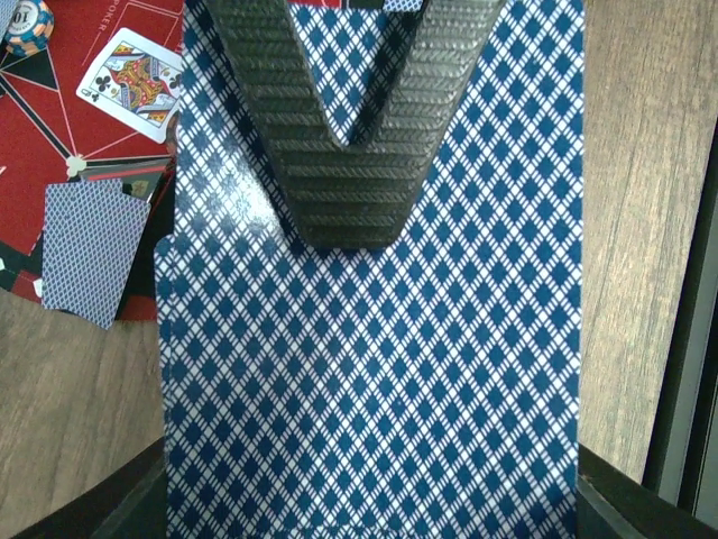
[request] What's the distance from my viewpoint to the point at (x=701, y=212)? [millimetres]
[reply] around 253 millimetres
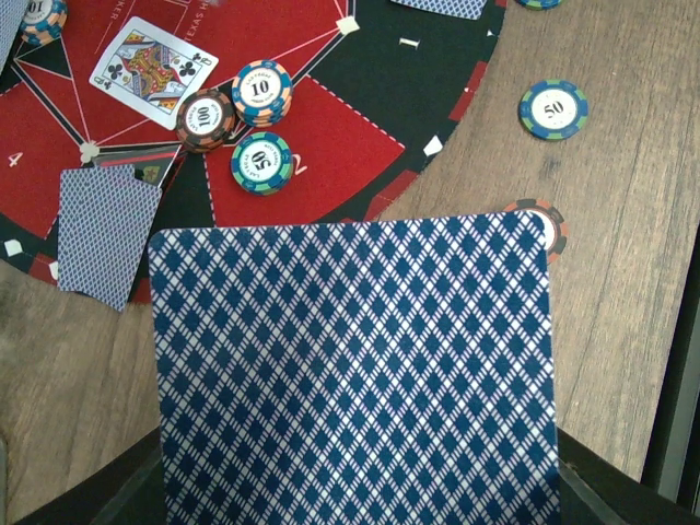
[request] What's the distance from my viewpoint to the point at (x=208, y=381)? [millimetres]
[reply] around 64 millimetres
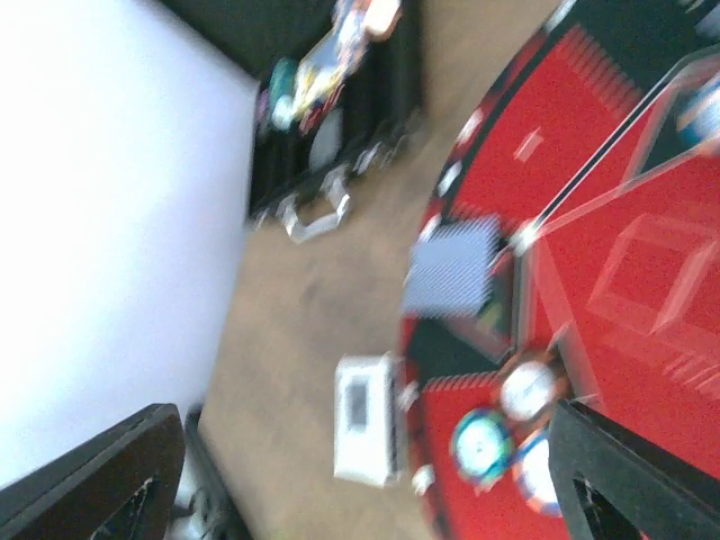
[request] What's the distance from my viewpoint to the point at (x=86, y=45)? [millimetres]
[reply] around 533 millimetres
